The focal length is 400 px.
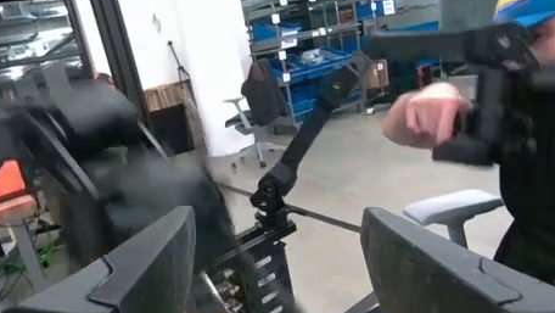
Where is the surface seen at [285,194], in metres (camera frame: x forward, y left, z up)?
(0.874, -0.015, -0.083)

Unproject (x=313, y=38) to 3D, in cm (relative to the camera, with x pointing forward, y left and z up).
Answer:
(525.4, -46.3, 155.7)

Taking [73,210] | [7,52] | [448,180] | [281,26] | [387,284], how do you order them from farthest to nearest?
[281,26] > [7,52] > [448,180] > [73,210] > [387,284]

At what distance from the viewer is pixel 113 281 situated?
2.44 inches

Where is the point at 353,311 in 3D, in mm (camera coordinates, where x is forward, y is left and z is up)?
(1923, -362, -744)

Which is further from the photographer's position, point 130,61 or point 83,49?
point 83,49

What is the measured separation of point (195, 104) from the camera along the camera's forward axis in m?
4.654

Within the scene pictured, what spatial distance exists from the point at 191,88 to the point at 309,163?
5.444ft

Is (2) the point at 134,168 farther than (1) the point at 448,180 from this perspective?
No

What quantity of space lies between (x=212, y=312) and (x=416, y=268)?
30.8 centimetres

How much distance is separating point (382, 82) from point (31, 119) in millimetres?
5674

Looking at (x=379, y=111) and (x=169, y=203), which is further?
(x=379, y=111)

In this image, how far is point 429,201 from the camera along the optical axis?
1060mm

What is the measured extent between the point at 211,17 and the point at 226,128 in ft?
4.286

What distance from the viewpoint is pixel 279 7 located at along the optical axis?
203.79 inches

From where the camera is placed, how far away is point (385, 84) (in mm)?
5606

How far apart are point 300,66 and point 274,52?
366mm

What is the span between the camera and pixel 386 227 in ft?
0.304

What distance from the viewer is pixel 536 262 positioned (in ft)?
2.466

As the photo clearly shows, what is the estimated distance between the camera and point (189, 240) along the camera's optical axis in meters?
0.096

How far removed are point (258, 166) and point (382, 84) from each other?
2.339 meters

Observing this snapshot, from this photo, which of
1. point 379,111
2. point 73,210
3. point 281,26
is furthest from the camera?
point 379,111

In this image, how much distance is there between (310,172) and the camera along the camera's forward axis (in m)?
4.002
